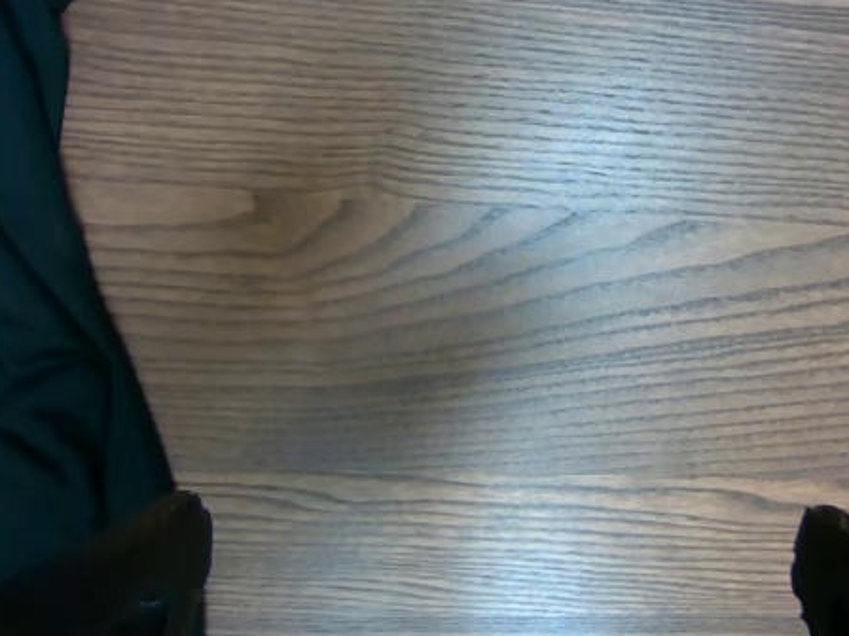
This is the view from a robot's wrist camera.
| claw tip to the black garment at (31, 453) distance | 249 mm. |
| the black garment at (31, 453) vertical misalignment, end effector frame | Down 90 mm. |
